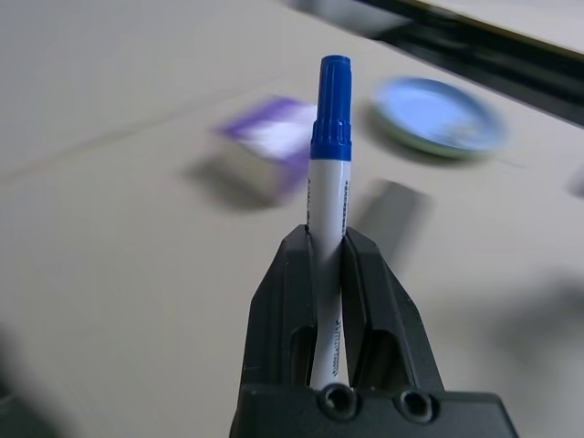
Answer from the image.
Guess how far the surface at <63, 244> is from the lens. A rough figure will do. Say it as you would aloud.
Thirty-six centimetres.

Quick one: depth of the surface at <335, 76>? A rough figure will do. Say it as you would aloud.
Twelve centimetres.

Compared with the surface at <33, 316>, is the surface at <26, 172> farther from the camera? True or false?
True.

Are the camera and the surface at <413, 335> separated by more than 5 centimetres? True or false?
True.

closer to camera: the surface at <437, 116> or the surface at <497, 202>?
The surface at <497, 202>.

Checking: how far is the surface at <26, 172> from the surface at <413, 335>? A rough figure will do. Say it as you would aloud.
Forty-eight centimetres.

